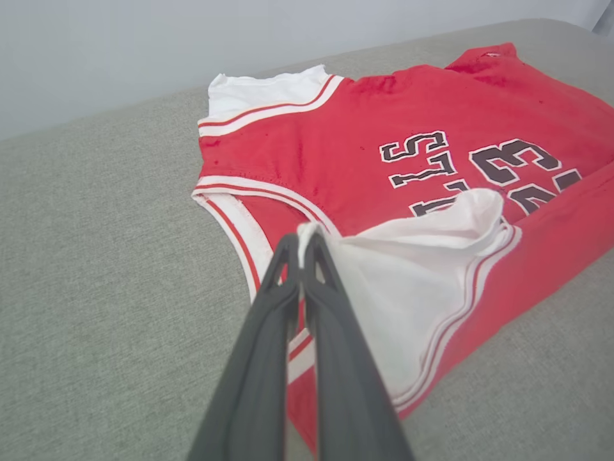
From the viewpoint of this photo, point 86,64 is 42.9 centimeters away.
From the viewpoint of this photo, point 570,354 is 19.6 centimeters away.
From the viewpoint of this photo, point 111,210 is 25.0 centimeters away.
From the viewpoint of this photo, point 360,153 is 27.8 centimeters away.
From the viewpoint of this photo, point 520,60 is 36.6 centimeters away.
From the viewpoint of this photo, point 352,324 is 6.9 centimeters away.
